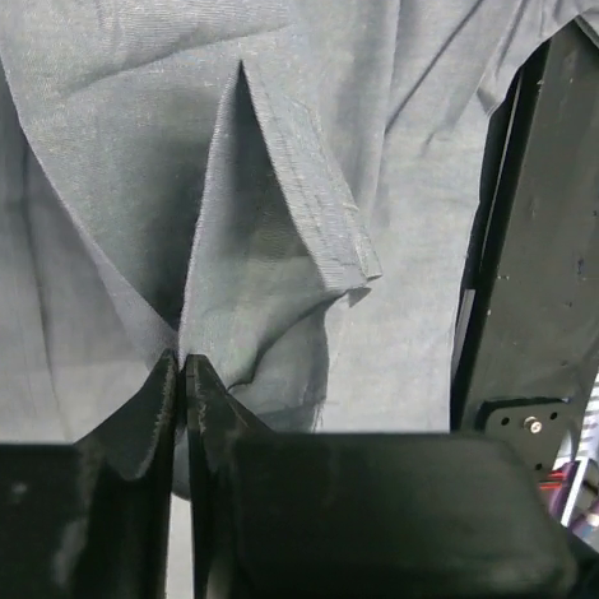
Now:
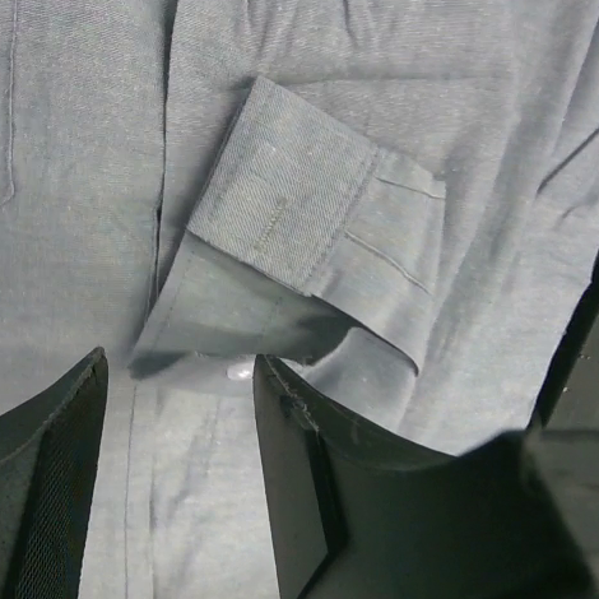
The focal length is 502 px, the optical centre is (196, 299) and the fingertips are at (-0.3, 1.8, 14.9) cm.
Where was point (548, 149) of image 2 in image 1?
[385, 81]
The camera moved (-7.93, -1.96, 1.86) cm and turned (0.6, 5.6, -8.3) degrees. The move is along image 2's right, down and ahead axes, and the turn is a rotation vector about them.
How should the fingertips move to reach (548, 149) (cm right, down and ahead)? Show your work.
Same point in image 1: (385, 81)
Lens distortion: small
Without the rotation = (385, 81) rotated by (-0.6, -5.6, 8.3) degrees = (358, 119)
Disparity in x = 358 − 548 = -190 px
Pixels from centre = 358 − 196 = 162 px
Depth = (focal length × move right − pixels from centre × move ahead) ÷ disparity = (502 × (-7.93) − 162 × 1.86) ÷ (-190) = (-3980.86 − 301.32) ÷ (-190) = -4282.18 ÷ (-190) = 22.5 cm
Right of the camera ≈ 16.0 cm
Down from the camera ≈ -6.8 cm
From the fingertips = (right, down, depth) − fingertips = (16.0, -6.8, 22.5) − (-0.3, 1.8, 14.9) = (16.3, -8.6, 7.6) cm
If I closed now, would that point be between the fingertips? no
